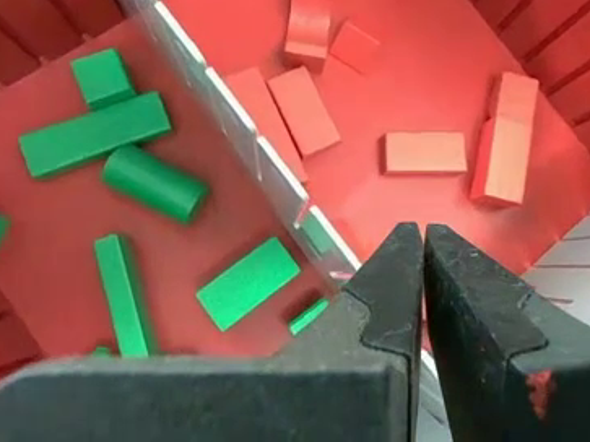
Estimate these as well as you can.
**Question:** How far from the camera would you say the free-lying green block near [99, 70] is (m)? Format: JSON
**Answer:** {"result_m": 0.345}

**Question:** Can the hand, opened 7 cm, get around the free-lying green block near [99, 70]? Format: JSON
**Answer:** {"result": true}

